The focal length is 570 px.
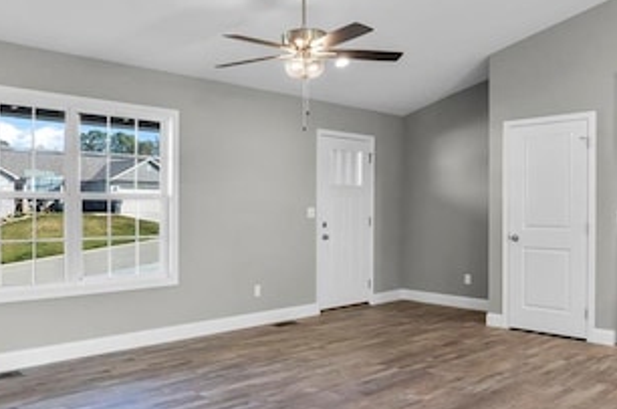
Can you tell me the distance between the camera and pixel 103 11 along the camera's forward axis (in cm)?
425

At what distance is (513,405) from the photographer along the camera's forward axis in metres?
3.87

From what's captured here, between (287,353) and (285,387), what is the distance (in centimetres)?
99

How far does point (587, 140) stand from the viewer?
19.1 feet

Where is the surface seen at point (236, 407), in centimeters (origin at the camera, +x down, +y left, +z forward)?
(133, 48, 368)

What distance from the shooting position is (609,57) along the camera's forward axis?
18.6ft

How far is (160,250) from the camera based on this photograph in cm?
552

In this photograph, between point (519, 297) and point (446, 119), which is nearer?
point (519, 297)

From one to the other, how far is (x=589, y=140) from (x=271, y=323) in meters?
3.78

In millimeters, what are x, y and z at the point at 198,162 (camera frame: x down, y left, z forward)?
(-432, 1141, 5741)

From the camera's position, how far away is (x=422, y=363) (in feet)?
15.9

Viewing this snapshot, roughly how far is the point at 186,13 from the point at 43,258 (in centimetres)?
240

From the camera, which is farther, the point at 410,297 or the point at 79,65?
the point at 410,297

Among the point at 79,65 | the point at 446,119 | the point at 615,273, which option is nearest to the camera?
the point at 79,65

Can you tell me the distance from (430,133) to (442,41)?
2.29m

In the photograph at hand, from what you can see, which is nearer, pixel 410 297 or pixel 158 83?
pixel 158 83

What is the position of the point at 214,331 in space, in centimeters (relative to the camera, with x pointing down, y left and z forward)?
(133, 100, 586)

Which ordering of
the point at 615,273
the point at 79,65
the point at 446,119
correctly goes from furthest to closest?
1. the point at 446,119
2. the point at 615,273
3. the point at 79,65

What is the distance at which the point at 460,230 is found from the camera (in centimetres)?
772

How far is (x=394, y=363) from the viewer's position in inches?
191

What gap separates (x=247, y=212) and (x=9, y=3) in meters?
3.11

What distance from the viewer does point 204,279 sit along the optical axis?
19.0 feet

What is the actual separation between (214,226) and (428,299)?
11.6ft
